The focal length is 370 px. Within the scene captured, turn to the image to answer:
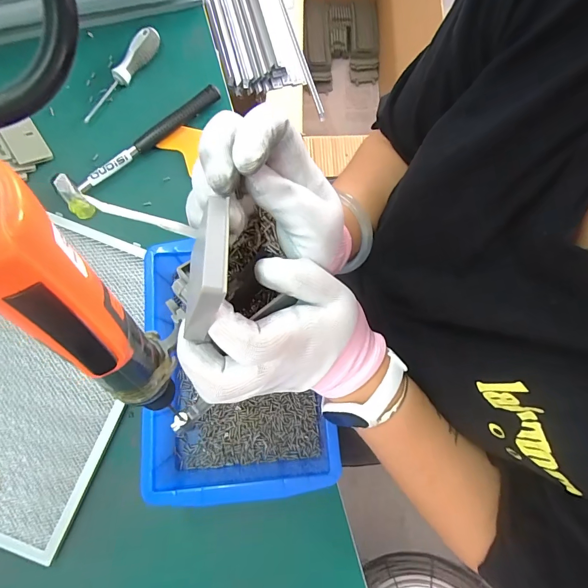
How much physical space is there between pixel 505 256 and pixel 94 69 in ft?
1.890

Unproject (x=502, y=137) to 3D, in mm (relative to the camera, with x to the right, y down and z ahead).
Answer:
(120, -90, 210)

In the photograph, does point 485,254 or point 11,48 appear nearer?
point 485,254

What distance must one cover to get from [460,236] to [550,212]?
0.052m

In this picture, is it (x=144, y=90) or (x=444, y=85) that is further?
(x=144, y=90)

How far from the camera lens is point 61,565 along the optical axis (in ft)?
1.245

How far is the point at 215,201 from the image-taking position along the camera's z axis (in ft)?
0.629

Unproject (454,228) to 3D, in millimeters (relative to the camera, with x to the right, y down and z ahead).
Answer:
(108, -44, 248)

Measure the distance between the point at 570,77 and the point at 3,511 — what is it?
1.910 feet

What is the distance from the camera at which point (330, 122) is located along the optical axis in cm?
111.6

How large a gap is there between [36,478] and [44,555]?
7.3cm

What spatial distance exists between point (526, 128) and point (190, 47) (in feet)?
1.736

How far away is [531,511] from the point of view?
0.801 feet

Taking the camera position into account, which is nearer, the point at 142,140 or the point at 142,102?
the point at 142,140

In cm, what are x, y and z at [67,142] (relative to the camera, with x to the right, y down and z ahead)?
(-29.9, -20.0, 48.4)

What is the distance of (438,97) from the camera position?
268mm

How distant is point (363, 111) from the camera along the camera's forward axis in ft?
3.660

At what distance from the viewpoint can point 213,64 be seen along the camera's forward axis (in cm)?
57.6

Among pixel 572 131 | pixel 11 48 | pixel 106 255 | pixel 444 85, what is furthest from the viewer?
pixel 11 48

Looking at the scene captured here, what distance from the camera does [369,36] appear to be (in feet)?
3.611

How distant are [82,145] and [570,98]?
52.4 centimetres

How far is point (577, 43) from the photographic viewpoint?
17.6 centimetres

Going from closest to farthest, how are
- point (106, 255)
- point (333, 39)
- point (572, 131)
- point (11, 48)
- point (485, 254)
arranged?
1. point (572, 131)
2. point (485, 254)
3. point (106, 255)
4. point (11, 48)
5. point (333, 39)
